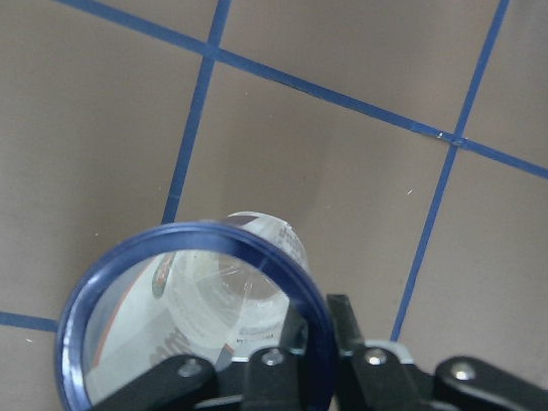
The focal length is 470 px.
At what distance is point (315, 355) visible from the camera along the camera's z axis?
0.136 meters

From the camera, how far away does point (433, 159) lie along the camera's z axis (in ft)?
1.459

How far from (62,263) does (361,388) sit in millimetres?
321

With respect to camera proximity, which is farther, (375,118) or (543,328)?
(543,328)

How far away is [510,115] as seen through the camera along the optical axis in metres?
0.461

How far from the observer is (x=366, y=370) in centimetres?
10.9

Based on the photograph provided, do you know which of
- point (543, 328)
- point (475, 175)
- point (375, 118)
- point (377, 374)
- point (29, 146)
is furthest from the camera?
point (543, 328)

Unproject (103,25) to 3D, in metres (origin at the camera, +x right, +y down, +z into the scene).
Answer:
(-0.125, -0.132, 0.348)

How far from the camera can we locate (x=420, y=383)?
10.3cm

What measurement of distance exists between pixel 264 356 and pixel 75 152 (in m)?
0.294

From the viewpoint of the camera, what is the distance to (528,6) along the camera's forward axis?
44.7cm

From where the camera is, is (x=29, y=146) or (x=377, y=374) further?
(x=29, y=146)

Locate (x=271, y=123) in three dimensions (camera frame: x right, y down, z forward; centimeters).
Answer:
(-0.2, -6.9, 39.5)

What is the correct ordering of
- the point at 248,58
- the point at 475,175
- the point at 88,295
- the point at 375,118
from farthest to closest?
the point at 475,175 → the point at 375,118 → the point at 248,58 → the point at 88,295

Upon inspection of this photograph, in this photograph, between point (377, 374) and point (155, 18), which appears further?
point (155, 18)

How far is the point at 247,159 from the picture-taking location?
39.4 centimetres

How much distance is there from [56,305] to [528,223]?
1.500ft

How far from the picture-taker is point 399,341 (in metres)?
0.467

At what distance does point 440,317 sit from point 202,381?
1.379ft

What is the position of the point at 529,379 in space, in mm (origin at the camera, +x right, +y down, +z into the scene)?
(289, 197, 524)

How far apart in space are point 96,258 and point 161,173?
3.31 inches

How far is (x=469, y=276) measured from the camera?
47.9 cm
